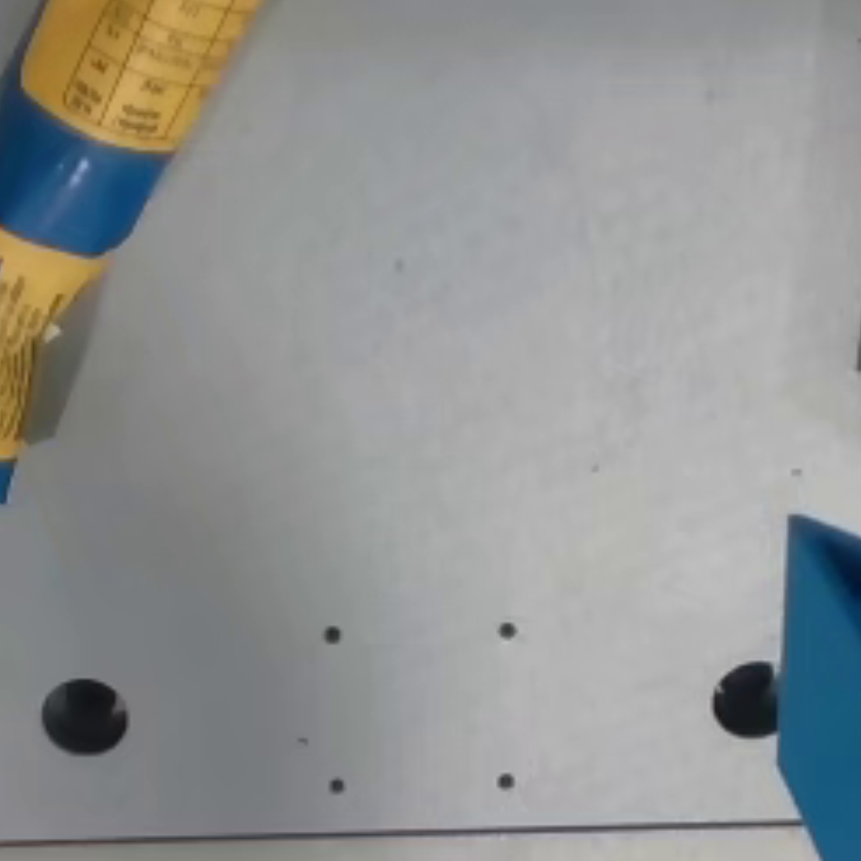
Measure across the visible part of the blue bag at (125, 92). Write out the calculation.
Physical size ≈ 3.0 cm
Opposite edges: (29, 42), (190, 127)
Size in pixels = sqrt((190 - 29)^2 + (127 - 42)^2) = 182 px
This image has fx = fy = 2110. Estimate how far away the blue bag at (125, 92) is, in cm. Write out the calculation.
Distance from the camera = focal length * physical size / size in pixels = 2110 * 3.0 / 182 = 34.8 cm
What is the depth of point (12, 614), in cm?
43.7
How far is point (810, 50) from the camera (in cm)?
38.8
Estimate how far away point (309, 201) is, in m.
0.399
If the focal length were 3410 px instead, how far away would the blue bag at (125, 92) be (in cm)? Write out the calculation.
Distance from the camera = focal length * physical size / size in pixels = 3410 * 3.0 / 182 = 56.2 cm
